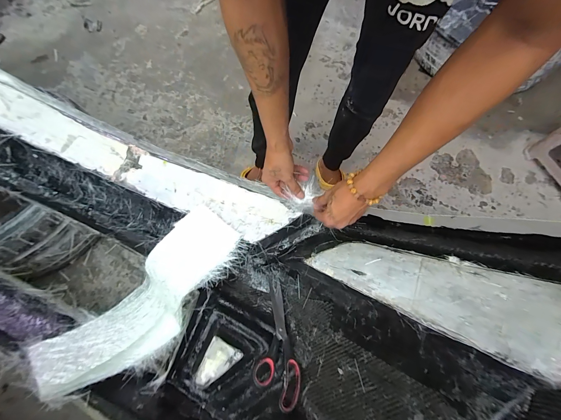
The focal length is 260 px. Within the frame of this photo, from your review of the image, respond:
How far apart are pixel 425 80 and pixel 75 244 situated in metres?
1.502

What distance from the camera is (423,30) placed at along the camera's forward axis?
1.512 ft

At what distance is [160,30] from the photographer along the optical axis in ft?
4.422

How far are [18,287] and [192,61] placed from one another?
1.129 metres

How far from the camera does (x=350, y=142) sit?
75.9 cm

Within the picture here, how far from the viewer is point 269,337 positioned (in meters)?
0.495

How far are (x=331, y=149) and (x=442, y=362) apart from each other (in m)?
0.605

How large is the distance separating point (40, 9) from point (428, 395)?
232.1 cm

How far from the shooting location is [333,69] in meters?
1.197

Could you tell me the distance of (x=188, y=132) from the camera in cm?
108.2

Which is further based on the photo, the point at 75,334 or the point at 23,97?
the point at 23,97

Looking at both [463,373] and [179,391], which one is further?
[179,391]

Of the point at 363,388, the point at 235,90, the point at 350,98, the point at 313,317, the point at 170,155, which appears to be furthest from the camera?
the point at 235,90

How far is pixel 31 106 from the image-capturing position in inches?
26.79

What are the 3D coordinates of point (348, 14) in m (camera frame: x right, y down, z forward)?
(0.356, -1.018, 1.361)

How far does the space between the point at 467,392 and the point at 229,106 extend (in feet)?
3.796

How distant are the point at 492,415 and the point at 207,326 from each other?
0.448 metres

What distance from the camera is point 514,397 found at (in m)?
0.289

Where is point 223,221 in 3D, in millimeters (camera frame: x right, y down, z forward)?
(-127, 25, 581)

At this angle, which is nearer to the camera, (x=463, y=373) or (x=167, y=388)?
(x=463, y=373)

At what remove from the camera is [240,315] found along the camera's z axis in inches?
21.26

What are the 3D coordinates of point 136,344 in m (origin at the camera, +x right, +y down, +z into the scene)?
(-0.301, 0.282, 0.545)

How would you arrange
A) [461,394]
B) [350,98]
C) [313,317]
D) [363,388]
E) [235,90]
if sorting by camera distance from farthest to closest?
[235,90]
[350,98]
[313,317]
[363,388]
[461,394]
